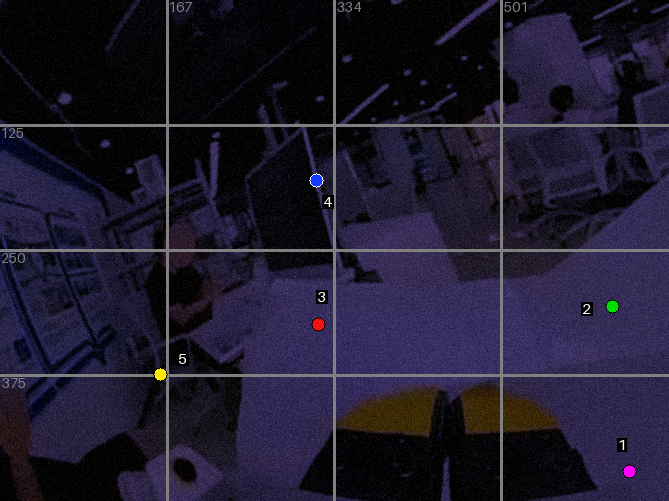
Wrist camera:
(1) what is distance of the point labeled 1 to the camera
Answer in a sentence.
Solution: The photo places the point labeled 1 at a depth of 8.5 inches.
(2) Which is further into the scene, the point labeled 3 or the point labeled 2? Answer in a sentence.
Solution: Between the point labeled 2 and the point labeled 3, the one that lies farther from the camera is the point labeled 2.
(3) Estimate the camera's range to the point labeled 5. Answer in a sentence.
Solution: The camera's distance to the point labeled 5 comes out to 95.8 inches.
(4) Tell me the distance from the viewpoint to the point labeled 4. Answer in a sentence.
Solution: The depth of the point labeled 4 is 25.9 inches.
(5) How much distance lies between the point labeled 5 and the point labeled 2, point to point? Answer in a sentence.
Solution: distance from the point labeled 5 to the point labeled 2 is roughly 101.3 inches
